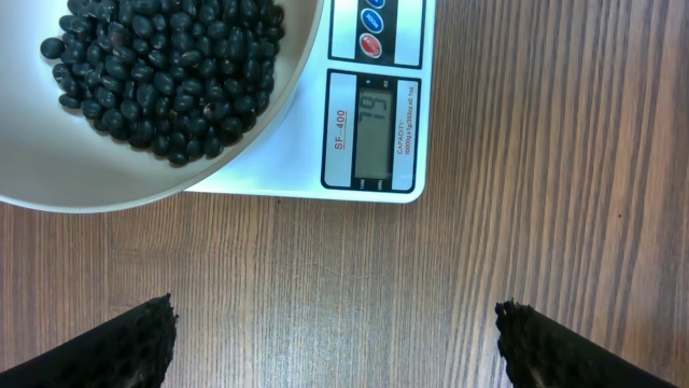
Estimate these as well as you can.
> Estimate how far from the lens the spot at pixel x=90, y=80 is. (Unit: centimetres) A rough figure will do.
17 centimetres
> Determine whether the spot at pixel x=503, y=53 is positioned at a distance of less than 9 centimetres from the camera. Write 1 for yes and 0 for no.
0
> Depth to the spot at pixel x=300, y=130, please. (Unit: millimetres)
197 millimetres
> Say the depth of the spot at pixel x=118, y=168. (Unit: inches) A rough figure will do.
7 inches
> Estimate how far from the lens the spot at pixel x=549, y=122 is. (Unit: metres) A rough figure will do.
0.22 metres
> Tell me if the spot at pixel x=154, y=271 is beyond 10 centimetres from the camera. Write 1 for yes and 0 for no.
1
